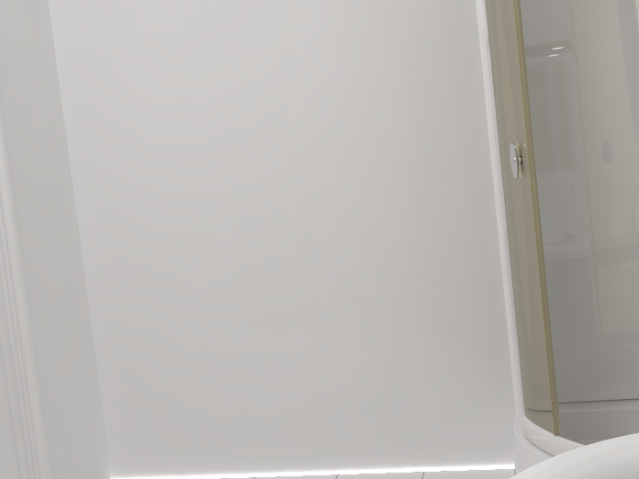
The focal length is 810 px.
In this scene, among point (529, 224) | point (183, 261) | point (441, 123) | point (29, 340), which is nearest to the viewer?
point (529, 224)

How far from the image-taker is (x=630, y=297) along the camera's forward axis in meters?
2.85

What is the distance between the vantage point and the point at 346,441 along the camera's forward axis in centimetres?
313

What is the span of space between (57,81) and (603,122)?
2.08 meters

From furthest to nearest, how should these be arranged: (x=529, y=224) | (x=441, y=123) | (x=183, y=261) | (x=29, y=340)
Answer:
(x=183, y=261) → (x=441, y=123) → (x=29, y=340) → (x=529, y=224)

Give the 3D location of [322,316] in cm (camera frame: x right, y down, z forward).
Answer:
(1, 29, 311)

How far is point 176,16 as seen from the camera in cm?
313

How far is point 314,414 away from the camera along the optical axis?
3.15 metres

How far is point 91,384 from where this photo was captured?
326 centimetres

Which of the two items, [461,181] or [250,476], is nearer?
[461,181]

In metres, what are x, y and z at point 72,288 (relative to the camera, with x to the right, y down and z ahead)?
(-0.97, 0.19, 3.19)

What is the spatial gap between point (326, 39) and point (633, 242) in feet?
4.32

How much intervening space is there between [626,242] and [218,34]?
5.50 ft

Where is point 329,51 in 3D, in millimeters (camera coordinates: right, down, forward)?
(35, -695, 3023)

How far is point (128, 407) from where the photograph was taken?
3.31 m

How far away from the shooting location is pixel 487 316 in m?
2.99

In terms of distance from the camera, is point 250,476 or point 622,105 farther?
point 250,476

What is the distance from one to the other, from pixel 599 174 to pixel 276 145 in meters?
1.17

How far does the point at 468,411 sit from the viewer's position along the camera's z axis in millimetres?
3029

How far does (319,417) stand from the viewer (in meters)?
3.15

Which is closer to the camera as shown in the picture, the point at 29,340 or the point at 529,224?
the point at 529,224

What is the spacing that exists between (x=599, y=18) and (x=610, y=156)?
18.6 inches

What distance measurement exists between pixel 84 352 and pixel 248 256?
0.77 meters
